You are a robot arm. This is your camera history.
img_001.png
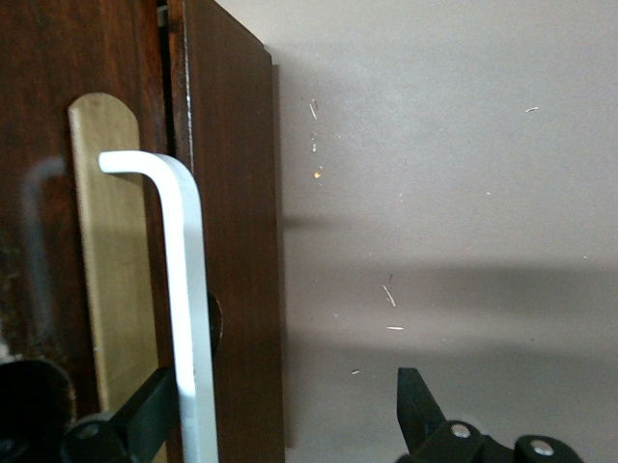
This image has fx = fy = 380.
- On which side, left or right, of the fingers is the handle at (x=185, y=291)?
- For the handle at (x=185, y=291), it's left.
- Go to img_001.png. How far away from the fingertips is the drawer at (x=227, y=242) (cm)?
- Close to 7.9 cm.
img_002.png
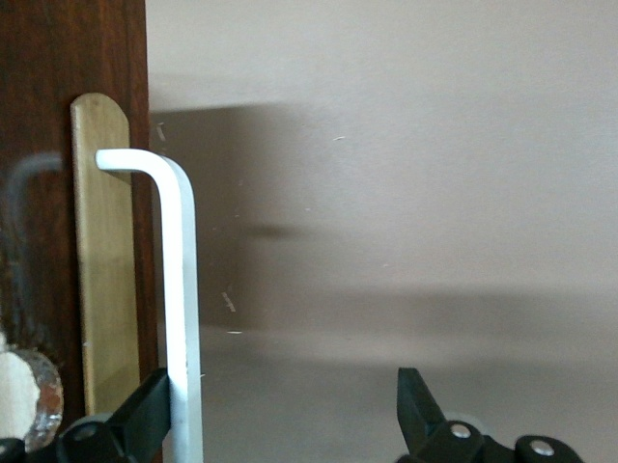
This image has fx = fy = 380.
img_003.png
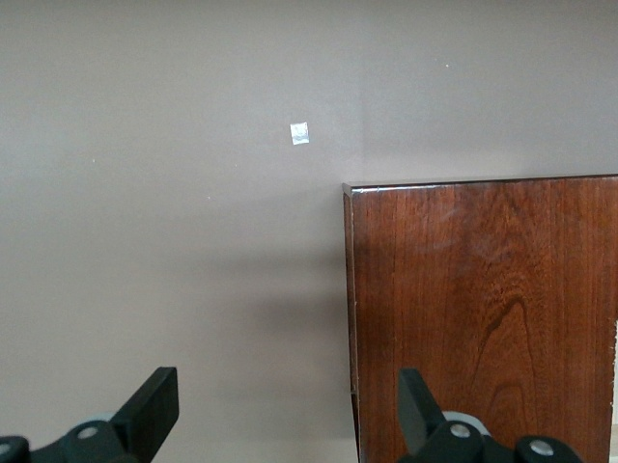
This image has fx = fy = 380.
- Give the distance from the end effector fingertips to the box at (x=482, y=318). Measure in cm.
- Close to 26.7 cm.
